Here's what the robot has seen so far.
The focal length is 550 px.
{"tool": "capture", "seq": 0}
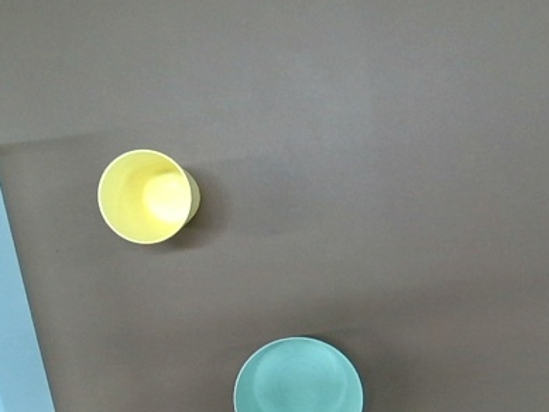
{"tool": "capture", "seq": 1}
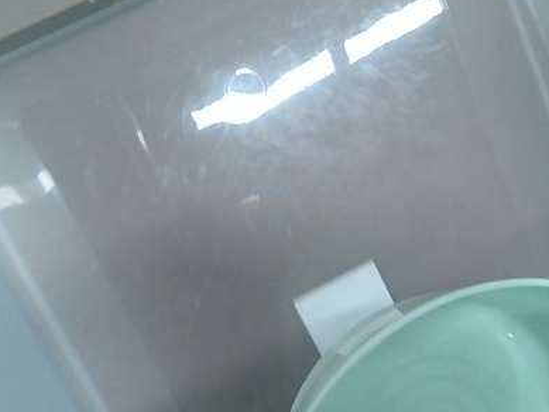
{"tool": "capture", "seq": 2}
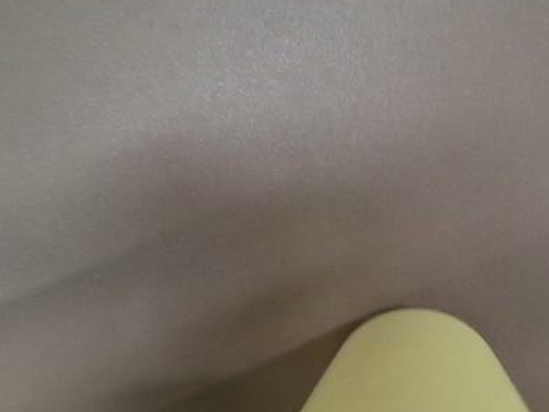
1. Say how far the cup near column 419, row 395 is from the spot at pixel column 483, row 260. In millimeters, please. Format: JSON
{"value_mm": 88}
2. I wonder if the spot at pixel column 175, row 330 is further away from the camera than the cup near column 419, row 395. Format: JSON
{"value": true}
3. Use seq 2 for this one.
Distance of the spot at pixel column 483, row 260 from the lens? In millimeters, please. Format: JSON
{"value_mm": 190}
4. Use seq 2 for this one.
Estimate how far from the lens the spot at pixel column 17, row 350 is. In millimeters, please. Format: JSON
{"value_mm": 190}
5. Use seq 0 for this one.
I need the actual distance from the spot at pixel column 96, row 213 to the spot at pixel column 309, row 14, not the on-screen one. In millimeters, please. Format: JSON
{"value_mm": 278}
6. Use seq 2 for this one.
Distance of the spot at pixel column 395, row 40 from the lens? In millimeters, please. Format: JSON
{"value_mm": 180}
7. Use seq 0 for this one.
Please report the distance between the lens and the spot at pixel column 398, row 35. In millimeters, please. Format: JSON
{"value_mm": 516}
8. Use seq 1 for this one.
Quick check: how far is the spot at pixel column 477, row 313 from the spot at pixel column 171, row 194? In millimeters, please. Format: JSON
{"value_mm": 119}
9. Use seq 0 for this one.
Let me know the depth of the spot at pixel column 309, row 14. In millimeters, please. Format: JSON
{"value_mm": 523}
